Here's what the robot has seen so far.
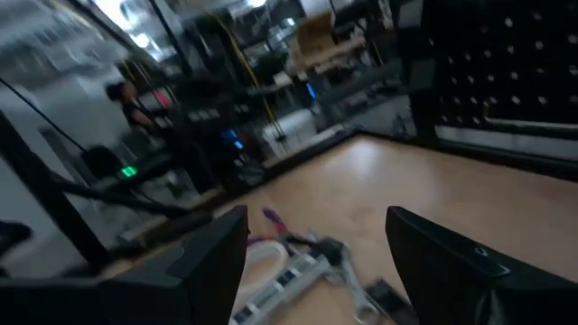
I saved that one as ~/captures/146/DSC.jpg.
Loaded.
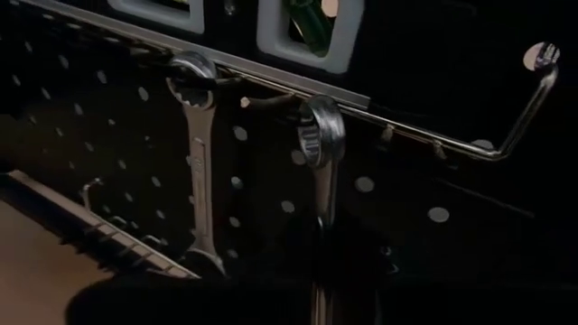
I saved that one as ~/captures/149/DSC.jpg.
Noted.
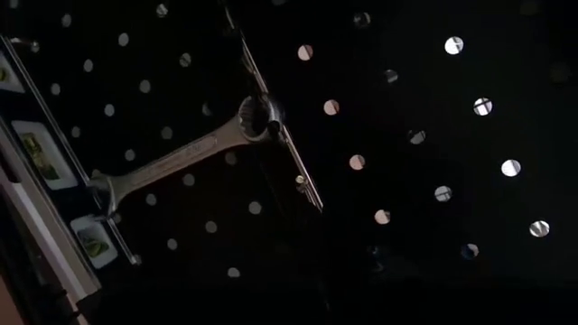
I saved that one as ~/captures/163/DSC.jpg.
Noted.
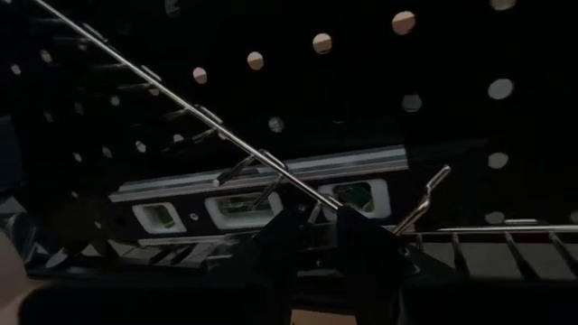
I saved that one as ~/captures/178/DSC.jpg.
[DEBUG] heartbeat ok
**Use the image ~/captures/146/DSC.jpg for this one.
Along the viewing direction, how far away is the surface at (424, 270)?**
Roughly 0.3 ft

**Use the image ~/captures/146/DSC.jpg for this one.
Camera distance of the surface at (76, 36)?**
Roughly 12.0 ft

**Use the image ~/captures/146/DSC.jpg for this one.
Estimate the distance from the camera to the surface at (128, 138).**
Roughly 11.9 ft

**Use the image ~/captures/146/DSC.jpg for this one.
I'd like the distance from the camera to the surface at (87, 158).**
Roughly 11.1 ft

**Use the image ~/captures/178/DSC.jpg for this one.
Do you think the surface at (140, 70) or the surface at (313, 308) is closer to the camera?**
The surface at (140, 70)

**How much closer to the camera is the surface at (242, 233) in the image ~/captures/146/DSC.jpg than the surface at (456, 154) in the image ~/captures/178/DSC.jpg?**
0.1 ft

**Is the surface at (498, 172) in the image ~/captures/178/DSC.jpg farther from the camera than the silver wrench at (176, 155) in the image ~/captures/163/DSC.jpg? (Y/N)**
N

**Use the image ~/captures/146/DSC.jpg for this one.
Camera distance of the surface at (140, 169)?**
Roughly 3.6 ft

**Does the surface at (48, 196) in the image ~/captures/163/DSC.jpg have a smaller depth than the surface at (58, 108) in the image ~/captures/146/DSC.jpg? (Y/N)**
Y

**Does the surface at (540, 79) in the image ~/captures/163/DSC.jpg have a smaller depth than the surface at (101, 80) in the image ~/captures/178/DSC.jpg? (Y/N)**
Y

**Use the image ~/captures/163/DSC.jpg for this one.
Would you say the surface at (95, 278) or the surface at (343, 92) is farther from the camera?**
The surface at (95, 278)

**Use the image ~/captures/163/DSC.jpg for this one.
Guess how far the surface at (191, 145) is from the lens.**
Roughly 0.6 ft

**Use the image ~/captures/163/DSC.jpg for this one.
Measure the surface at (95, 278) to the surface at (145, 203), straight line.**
Roughly 0.2 ft

